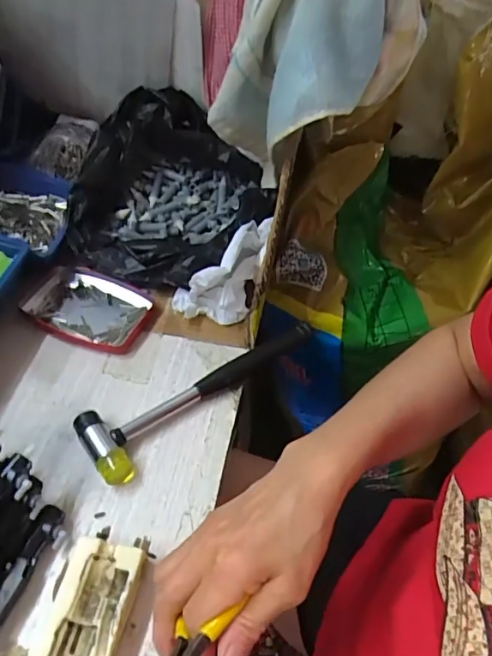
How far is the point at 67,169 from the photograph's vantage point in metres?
0.585

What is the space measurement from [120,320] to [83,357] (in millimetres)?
52

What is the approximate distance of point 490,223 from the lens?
0.648 meters

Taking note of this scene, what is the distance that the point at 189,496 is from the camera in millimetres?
372

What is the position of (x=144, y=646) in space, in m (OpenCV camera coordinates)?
(-0.065, 0.203, 0.307)

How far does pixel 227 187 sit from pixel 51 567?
17.69 inches

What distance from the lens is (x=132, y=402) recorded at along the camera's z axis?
0.427 m

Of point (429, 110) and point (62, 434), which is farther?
point (429, 110)

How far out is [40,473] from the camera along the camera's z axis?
0.381 m

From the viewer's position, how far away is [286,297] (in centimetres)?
61.0

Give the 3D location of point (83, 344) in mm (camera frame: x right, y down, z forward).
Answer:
(-154, 16, 459)

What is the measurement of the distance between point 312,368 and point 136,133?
378mm

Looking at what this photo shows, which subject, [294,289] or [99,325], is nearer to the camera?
[99,325]

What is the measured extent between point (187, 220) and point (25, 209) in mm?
182

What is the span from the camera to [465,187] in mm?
638

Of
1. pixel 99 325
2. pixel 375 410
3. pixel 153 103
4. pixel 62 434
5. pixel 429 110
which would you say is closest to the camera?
pixel 375 410

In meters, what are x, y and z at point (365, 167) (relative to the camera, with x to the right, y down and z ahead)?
(0.147, -0.198, 0.616)

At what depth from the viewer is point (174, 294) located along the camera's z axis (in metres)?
0.499

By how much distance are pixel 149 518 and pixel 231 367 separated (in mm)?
150

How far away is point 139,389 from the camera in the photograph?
17.20 inches

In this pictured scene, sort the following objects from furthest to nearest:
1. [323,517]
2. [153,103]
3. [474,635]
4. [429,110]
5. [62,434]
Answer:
1. [429,110]
2. [153,103]
3. [62,434]
4. [323,517]
5. [474,635]

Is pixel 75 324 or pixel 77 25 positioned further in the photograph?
pixel 77 25

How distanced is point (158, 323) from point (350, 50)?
29.0 cm
